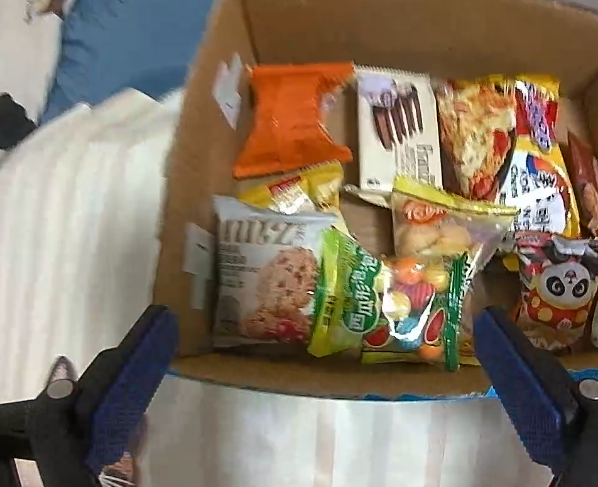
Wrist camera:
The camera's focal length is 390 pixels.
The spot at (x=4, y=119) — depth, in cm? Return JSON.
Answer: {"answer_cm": 60.2}
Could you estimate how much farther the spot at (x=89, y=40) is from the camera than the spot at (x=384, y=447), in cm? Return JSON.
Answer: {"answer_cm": 48.4}
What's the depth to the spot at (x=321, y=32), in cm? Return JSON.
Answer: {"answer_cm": 25.7}
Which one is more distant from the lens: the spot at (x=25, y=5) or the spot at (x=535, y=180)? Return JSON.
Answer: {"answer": "spot at (x=25, y=5)"}
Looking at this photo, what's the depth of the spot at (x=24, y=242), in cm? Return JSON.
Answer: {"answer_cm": 28.8}
